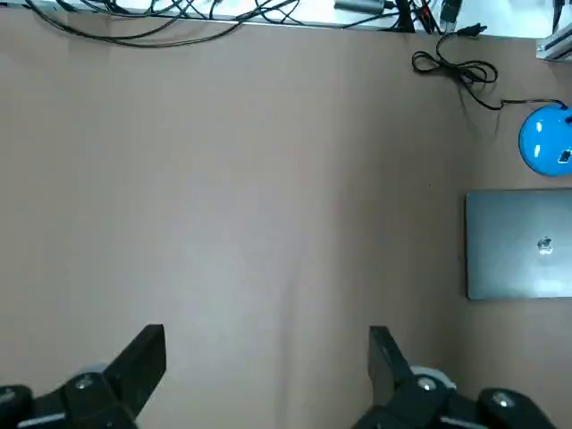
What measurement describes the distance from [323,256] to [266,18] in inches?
18.95

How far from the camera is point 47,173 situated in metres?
0.67

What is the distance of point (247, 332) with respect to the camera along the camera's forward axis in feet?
2.21

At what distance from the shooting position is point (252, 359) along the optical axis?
67.4 cm

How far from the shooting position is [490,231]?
0.68 m

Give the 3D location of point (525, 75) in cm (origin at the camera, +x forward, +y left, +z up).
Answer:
(68.0, -47.0, 28.5)

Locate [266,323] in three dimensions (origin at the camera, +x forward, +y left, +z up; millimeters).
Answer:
(674, 40, -202)

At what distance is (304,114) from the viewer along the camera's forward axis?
67.7cm

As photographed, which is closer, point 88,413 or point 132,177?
point 88,413

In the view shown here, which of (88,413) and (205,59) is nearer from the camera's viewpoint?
(88,413)

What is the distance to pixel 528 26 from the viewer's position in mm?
680

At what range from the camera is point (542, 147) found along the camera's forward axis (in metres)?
0.67

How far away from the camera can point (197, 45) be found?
26.59 inches

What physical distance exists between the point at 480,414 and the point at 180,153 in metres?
0.66

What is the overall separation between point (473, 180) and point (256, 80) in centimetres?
46.7

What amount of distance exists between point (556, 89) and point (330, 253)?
0.55 meters

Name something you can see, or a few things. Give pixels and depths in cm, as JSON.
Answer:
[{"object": "laptop", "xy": [523, 244], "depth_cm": 67.6}]
